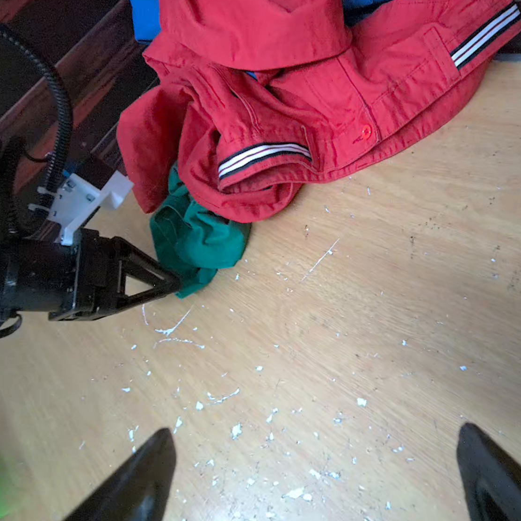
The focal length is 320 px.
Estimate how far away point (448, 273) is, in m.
0.27
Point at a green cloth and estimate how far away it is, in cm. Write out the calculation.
Pixel: (198, 242)
Opposite edges: (154, 212), (223, 268)
Size in the image = sqrt((223 - 154)^2 + (268 - 212)^2) = 89 px
Actual size ≈ 10.6 cm
Distance = focal length * actual size / size in the image = 320 * 10.6 / 89 = 38.1 cm
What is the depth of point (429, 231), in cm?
29.3
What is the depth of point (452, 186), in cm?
30.6
